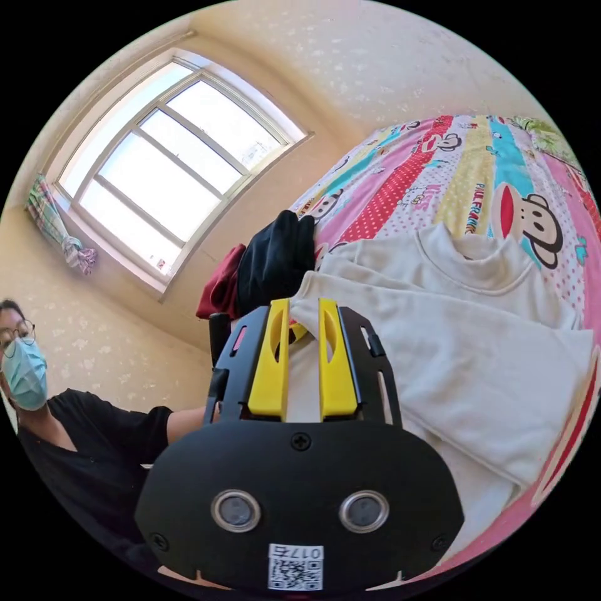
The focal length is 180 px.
farther from lens, the surface at 360,404 or the surface at 272,191	surface at 272,191
distance camera to the surface at 277,199 (metres)	1.250
spatial distance the surface at 143,338 to the surface at 272,191 (metres)	1.561
lens-to-surface at 181,374 distance (metres)	1.169
est. distance the surface at 277,199 to the surface at 181,374 (metres)	1.600
